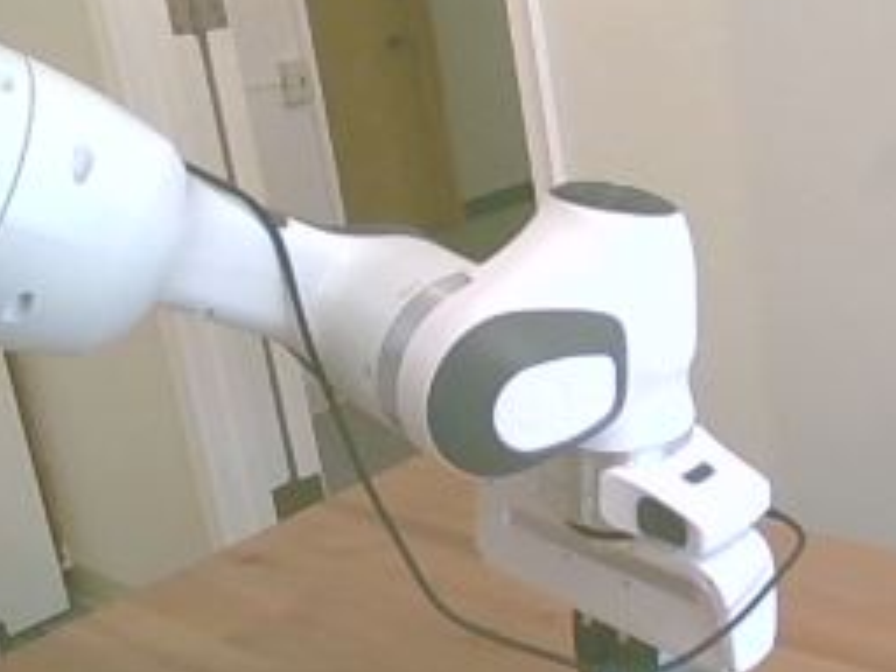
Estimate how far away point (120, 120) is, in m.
0.513
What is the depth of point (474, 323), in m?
0.643
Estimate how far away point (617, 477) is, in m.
0.723
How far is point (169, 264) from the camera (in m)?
0.532
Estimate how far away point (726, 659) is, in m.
0.736
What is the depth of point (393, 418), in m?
0.678
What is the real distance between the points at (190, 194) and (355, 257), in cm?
17.7
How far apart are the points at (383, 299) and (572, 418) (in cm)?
11.2
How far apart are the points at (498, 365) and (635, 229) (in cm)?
10.2
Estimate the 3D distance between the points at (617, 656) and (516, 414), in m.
0.223
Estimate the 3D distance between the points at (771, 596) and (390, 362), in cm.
24.1
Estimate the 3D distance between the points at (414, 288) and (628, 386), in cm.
11.5
